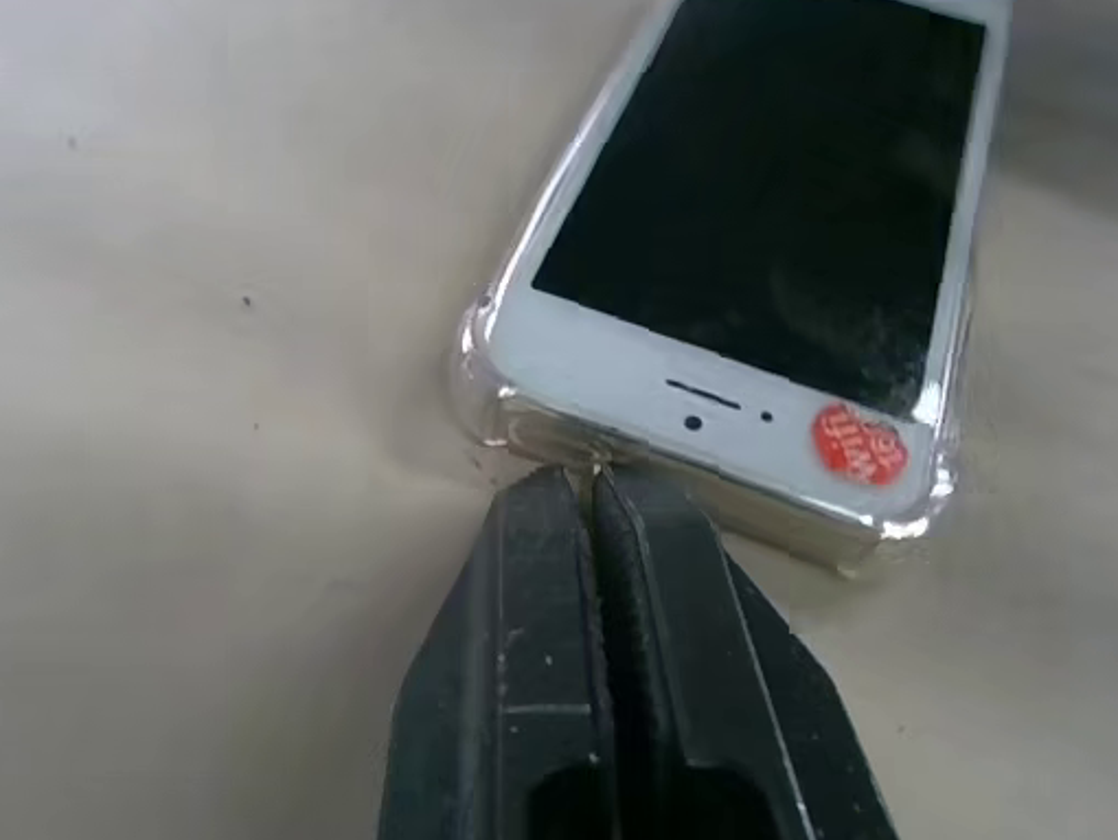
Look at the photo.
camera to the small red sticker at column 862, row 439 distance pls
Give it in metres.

0.104 metres

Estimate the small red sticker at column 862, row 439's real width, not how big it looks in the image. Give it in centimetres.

1.1 centimetres

